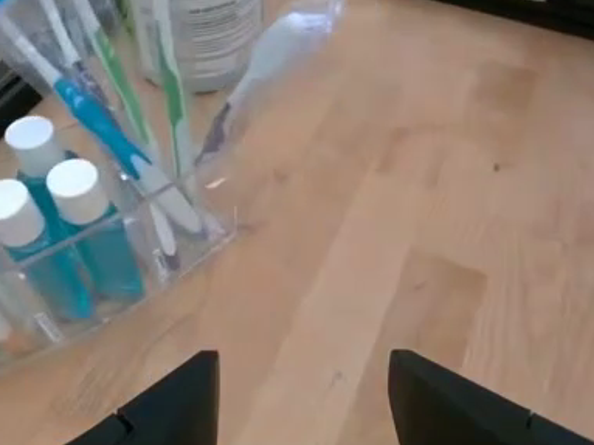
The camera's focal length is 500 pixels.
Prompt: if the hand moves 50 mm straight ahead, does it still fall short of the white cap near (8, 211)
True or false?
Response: true

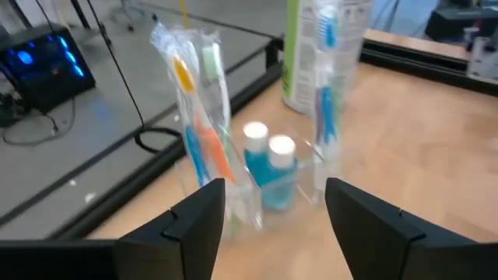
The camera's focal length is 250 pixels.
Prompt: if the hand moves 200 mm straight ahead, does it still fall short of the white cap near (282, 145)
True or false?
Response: false

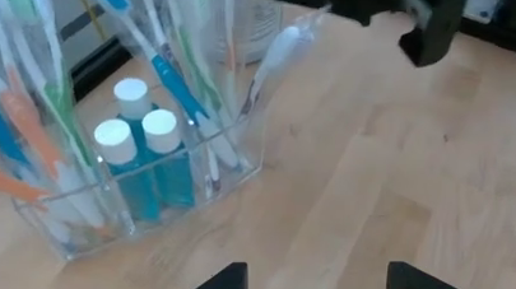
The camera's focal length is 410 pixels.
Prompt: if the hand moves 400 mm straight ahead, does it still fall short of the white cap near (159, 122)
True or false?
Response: false

